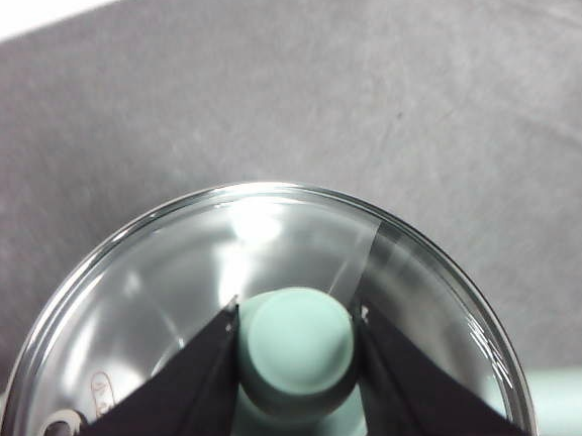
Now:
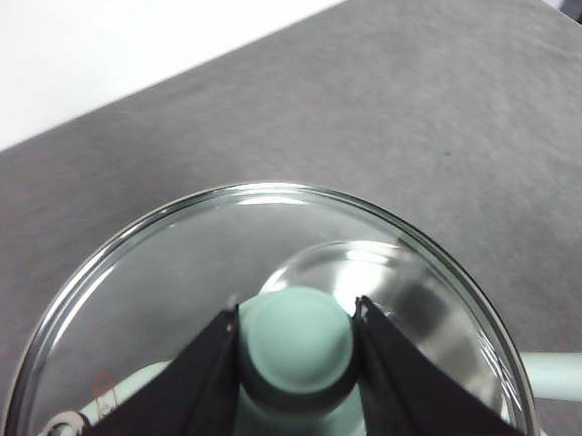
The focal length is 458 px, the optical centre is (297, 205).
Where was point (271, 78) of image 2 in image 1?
[181, 26]
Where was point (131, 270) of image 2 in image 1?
moved
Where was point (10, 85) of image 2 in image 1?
out of view
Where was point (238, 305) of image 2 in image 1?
moved
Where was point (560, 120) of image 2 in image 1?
[529, 77]
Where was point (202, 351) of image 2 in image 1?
on the gripper
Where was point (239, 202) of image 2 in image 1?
moved
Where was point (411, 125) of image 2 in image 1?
[356, 83]
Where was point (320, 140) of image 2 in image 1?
[242, 100]
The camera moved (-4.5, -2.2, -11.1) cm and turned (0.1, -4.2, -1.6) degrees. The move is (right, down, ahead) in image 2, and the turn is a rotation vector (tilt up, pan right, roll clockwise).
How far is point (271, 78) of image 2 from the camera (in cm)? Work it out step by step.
In image 1: (181, 26)
Lens distortion: small
Corrected for the turn = (181, 26) rotated by (-0.1, 4.2, 1.6) degrees = (221, 27)
Disparity in y = 27 - 78 = -51 px
Pixels from centre = 27 - 205 = -178 px
Depth = (focal length × move down - pixels from centre × move ahead) / disparity = (458 × (-2.2) - (-178) × (-11.1)) / (-51) = (-1007.6 - 1975.8) / (-51) = -2983.4 / (-51) = 58.5 cm
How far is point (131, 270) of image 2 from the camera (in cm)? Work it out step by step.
In image 1: it moved, so can't triangulate
Depth by eye ≈ 15.8 cm
